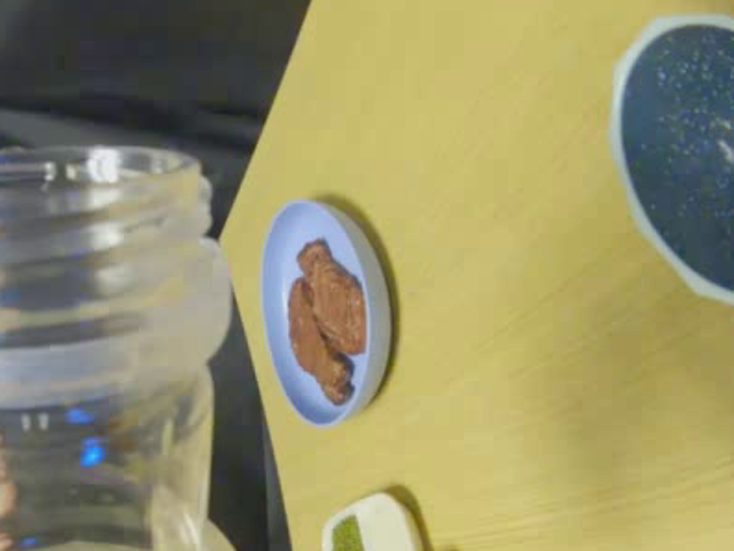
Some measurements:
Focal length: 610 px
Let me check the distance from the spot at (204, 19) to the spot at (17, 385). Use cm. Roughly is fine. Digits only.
94

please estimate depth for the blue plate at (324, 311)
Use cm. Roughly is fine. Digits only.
50

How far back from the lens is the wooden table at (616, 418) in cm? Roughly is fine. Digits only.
27

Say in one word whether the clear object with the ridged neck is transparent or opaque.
Transparent

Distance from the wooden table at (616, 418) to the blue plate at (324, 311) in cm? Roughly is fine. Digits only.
28

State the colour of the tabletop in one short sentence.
The tabletop is a yellowish light-wood colour.

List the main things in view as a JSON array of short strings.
["clear plastic bottle-like object", "light blue oval dish", "brown pieces that look like fried chicken", "dark blue speckled dish with a pale rim", "white object with a green patch", "wooden table"]

